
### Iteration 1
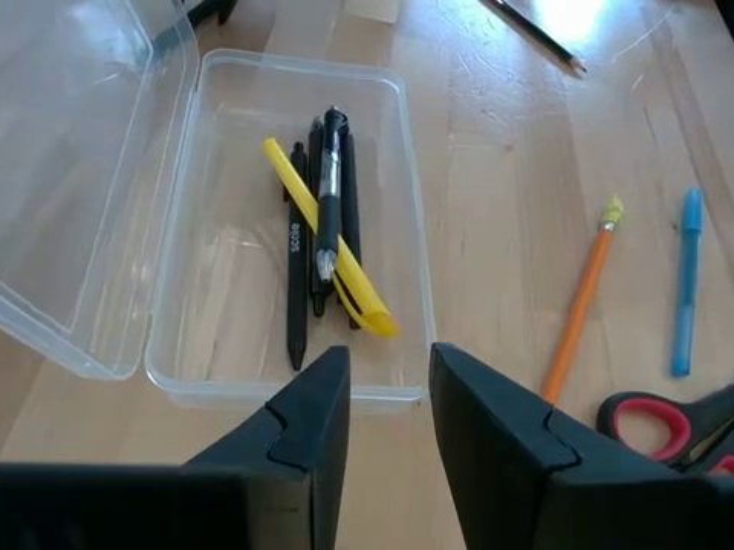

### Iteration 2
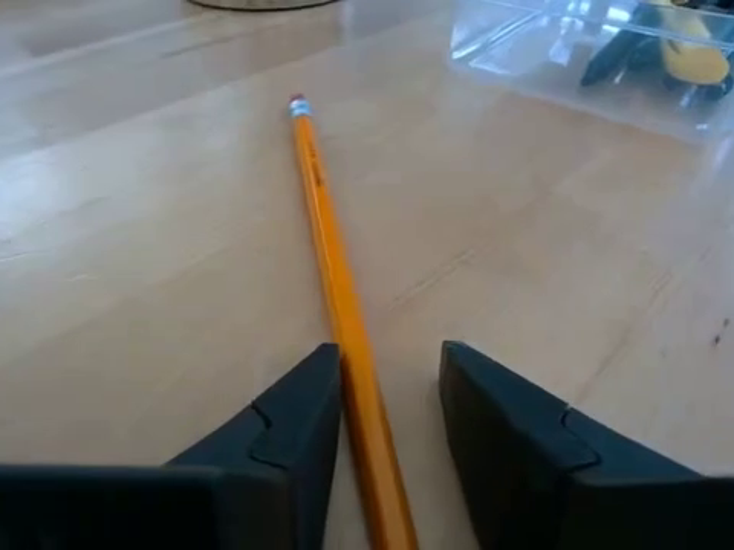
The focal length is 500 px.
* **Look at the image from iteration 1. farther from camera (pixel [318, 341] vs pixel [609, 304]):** pixel [609, 304]
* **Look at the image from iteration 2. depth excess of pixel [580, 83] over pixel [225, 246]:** 7.5cm
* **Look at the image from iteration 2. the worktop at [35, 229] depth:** 14.2cm
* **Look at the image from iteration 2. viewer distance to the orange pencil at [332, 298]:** 12.1cm
